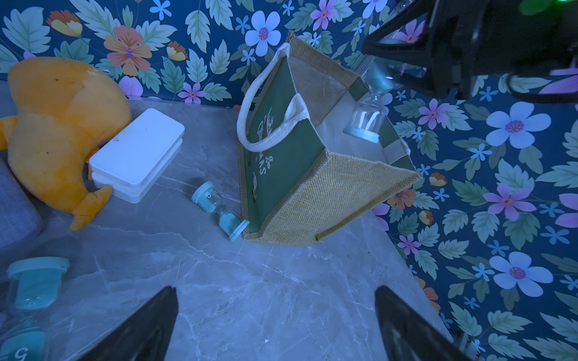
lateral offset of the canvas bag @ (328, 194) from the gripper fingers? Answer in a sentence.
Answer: That's 2.7in right.
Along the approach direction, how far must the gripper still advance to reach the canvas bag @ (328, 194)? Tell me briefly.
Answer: About 7.1in.
